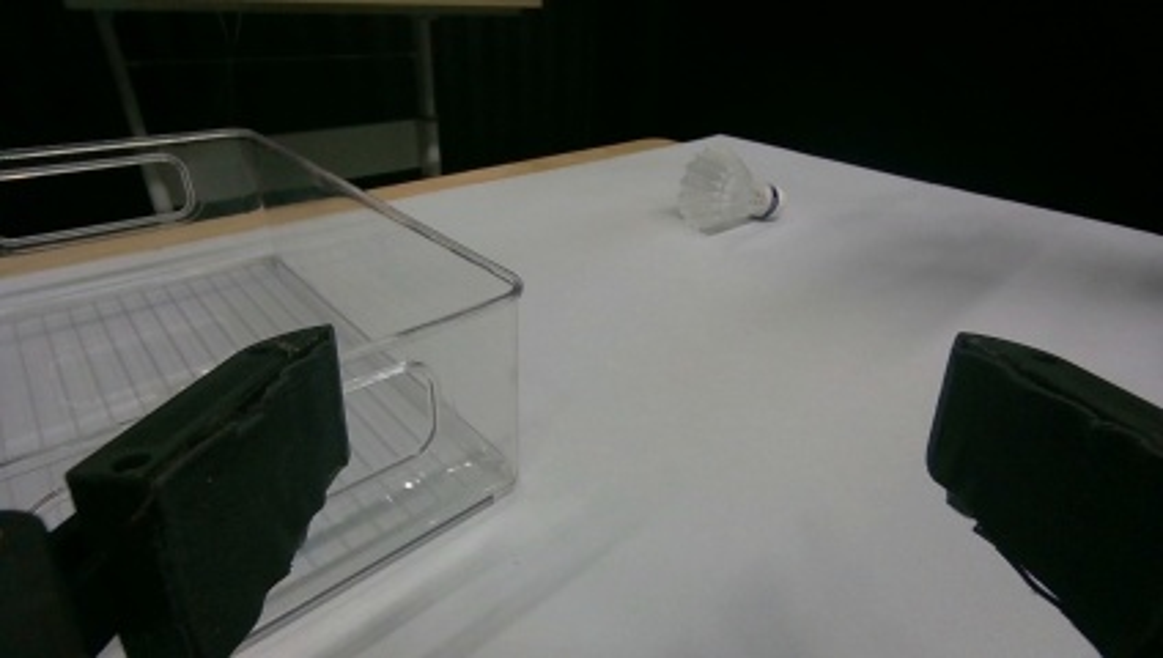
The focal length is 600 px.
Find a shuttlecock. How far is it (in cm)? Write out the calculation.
Position in the image: (728, 198)
Edges: (686, 166), (749, 219)
Span in the image = sqrt((749 - 686)^2 + (219 - 166)^2) = 82 px
Real span ≈ 6.2 cm
Distance = focal length * real span / span in the image = 600 * 6.2 / 82 = 45.4 cm
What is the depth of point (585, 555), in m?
0.187
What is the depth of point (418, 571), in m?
0.178
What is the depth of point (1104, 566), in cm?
6.6
